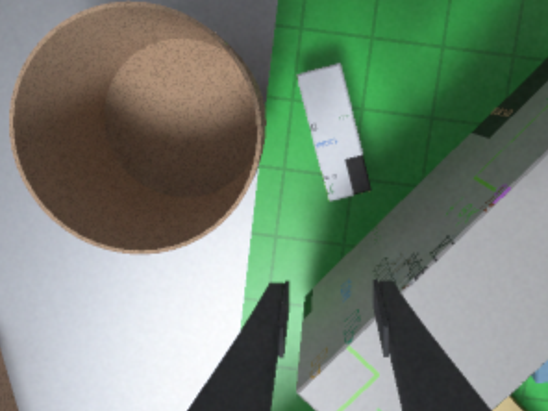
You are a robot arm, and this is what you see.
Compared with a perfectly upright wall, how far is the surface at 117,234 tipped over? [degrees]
3 degrees
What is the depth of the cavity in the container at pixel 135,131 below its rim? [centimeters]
6.5cm
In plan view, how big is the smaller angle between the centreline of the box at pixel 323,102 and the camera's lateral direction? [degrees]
75 degrees
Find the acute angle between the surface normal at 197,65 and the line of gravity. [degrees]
0 degrees
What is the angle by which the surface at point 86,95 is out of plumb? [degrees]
5 degrees
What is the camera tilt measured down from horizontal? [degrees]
78 degrees
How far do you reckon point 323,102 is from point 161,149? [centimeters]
6.9cm
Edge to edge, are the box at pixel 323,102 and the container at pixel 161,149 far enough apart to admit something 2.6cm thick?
No
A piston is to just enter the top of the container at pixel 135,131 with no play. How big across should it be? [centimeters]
7.4cm
